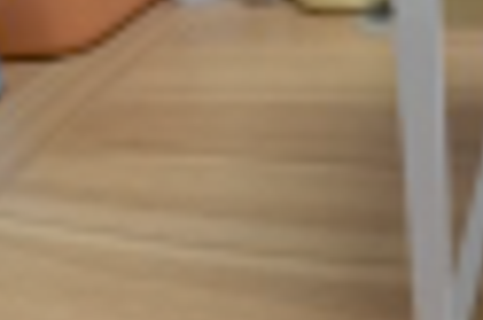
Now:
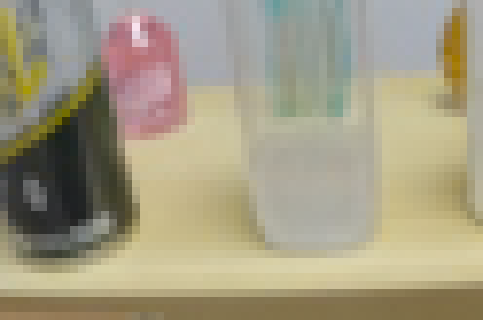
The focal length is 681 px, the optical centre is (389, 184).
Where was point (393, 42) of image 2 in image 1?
out of view
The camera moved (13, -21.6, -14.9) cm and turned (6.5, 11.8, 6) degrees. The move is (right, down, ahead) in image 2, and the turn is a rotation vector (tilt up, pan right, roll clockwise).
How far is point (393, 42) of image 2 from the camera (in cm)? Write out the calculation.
In image 1: out of view, so can't triangulate
Depth by eye ≈ 208.9 cm
